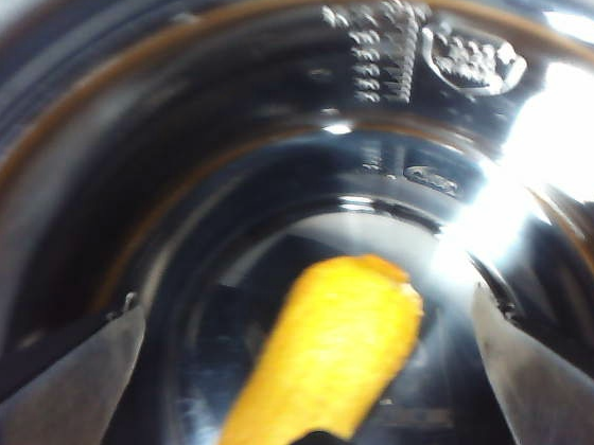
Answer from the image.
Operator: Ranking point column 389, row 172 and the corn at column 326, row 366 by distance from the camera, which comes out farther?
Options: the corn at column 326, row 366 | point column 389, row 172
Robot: point column 389, row 172
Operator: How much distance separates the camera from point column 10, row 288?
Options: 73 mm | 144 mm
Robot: 144 mm
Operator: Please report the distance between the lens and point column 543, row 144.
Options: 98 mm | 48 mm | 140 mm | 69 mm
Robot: 140 mm
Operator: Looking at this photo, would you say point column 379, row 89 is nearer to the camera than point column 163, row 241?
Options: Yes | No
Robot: Yes
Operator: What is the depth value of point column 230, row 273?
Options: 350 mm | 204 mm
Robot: 204 mm
